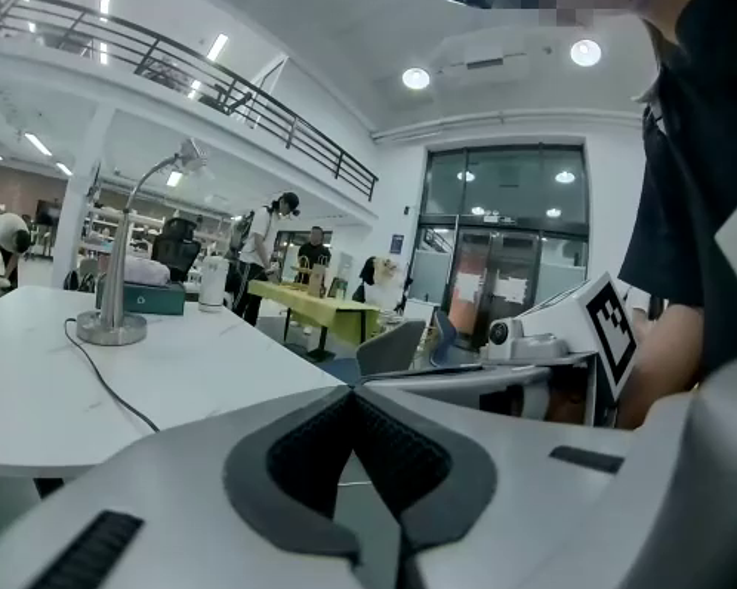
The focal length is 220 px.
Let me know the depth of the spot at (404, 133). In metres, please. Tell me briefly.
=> Roughly 4.59 metres.
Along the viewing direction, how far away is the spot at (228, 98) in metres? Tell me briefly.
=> 2.22 metres.
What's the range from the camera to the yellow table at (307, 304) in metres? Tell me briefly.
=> 1.59 metres, roughly.
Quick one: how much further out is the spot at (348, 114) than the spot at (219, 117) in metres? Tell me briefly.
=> My estimate is 2.22 metres.
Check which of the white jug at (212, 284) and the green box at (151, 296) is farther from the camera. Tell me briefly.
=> The white jug is farther.
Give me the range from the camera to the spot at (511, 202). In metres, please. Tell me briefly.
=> 3.94 metres, roughly.
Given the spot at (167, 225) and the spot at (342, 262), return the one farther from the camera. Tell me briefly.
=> That would be the spot at (342, 262).
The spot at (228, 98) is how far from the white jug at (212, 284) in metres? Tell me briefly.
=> It comes to 3.62 metres.
